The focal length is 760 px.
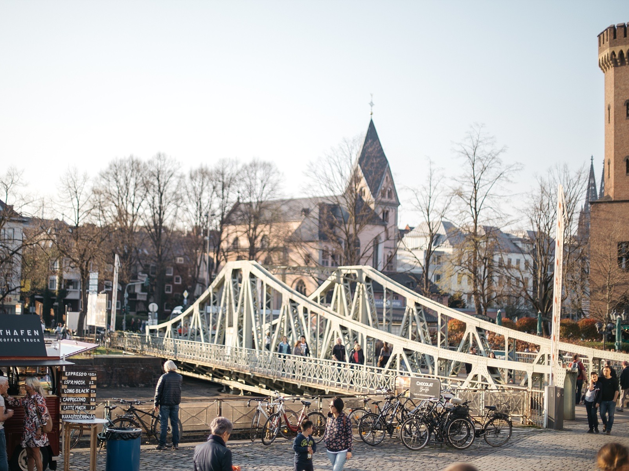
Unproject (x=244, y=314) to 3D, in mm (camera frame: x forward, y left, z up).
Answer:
(32579, 3026, -3415)

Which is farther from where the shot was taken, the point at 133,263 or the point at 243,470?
the point at 133,263

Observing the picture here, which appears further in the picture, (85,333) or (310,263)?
(310,263)

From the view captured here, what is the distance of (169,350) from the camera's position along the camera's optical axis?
125ft

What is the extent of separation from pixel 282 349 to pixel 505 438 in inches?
575

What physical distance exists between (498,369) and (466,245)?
22.9 meters

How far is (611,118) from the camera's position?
4499 cm

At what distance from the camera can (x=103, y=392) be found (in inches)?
1251

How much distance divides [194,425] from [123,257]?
155 feet

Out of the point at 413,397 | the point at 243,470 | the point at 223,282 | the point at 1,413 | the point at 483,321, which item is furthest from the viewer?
the point at 223,282

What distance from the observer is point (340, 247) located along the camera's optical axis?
49629 millimetres

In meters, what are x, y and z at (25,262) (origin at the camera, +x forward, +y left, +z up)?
(37.11, 14.27, -1.33)

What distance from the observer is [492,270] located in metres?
42.6

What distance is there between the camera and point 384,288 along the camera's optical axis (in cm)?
2953

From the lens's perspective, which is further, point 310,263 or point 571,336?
point 310,263

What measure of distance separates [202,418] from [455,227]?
118 ft

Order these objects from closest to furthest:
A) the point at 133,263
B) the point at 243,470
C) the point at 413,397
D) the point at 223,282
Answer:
the point at 243,470
the point at 413,397
the point at 223,282
the point at 133,263

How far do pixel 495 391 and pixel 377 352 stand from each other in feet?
57.8

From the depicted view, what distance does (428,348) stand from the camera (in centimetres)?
2174

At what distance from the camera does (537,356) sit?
2319cm

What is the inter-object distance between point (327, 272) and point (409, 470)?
737 inches

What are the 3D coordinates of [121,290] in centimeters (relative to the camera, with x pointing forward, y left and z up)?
(7114, 1824, -518)

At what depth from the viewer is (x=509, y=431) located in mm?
15380
